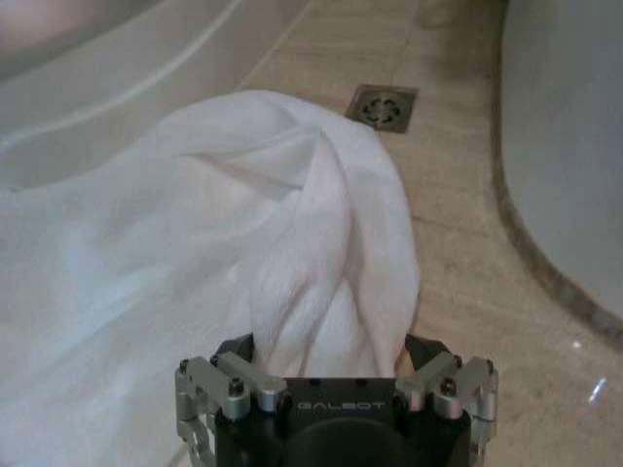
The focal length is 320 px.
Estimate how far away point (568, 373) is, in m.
0.265
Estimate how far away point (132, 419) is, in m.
0.215
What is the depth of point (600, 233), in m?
0.247
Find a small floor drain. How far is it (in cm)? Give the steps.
Pixel: (384, 107)
Opposite edges: (349, 105), (411, 111)
Span in the image = √((411 − 349)² + (111 − 105)²) = 62 px
Actual span ≈ 10.0 cm
Depth = focal length × actual span ÷ span in the image = 320 × 10.0 ÷ 62 = 51.6 cm
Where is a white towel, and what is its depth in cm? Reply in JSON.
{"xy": [254, 216], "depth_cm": 33.3}
